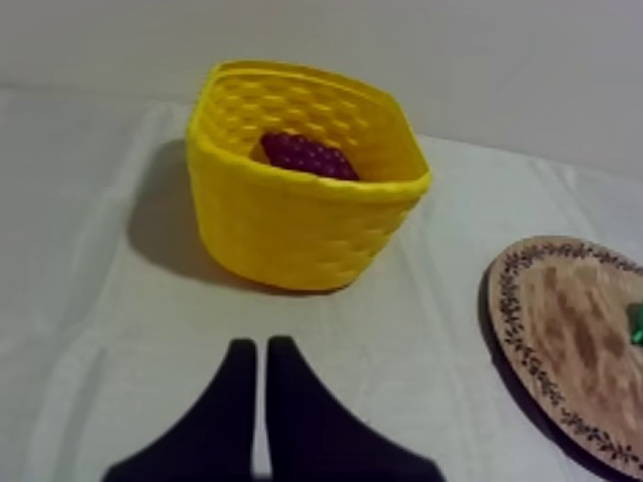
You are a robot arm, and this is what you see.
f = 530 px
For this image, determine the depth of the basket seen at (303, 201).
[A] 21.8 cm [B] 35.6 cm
B
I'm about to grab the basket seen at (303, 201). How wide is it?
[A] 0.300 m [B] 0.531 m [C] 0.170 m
C
